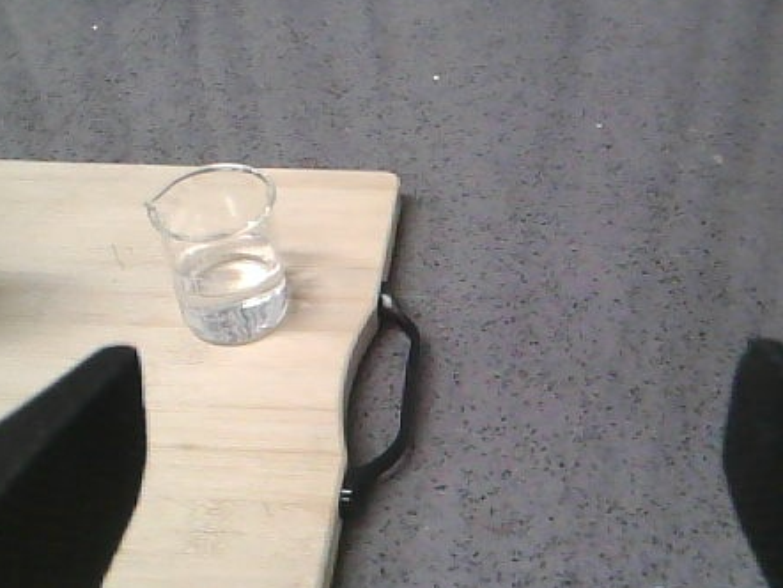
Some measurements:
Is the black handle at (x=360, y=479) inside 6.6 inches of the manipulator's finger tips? No
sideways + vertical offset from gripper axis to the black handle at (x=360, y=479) Left: 1.2 inches; down: 5.6 inches
